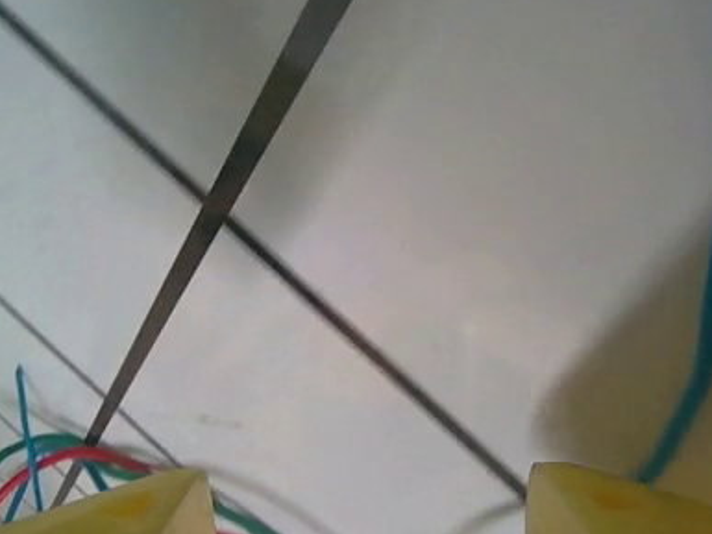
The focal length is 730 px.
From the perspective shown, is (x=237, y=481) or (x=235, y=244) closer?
(x=235, y=244)

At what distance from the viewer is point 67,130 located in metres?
0.12

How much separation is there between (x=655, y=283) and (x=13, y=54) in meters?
0.10

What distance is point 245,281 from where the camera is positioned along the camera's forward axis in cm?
11.4

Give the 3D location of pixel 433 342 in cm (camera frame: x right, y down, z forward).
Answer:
(1.0, 1.0, 9.7)

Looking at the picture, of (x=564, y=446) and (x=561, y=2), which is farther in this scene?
(x=564, y=446)

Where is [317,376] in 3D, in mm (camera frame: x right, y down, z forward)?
(-6, 18, 119)

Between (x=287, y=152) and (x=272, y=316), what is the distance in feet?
0.11

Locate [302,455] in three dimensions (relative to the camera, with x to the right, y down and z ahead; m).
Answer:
(-0.010, 0.036, 0.142)

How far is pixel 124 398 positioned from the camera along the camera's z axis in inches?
6.98

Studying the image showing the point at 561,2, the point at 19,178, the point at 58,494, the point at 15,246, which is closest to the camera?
the point at 561,2

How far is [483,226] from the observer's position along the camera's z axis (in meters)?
0.08

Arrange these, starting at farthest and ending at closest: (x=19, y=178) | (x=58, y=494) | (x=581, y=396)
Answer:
1. (x=58, y=494)
2. (x=19, y=178)
3. (x=581, y=396)

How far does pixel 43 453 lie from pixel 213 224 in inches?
6.90

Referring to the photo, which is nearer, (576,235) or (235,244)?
(576,235)

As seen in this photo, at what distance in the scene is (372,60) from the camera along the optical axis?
0.07 meters

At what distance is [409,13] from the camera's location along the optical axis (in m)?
0.07

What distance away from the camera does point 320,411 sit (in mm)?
126

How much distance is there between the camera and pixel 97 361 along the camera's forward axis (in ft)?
0.57

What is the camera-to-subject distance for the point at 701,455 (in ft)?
0.27

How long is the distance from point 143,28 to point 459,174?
0.04 metres
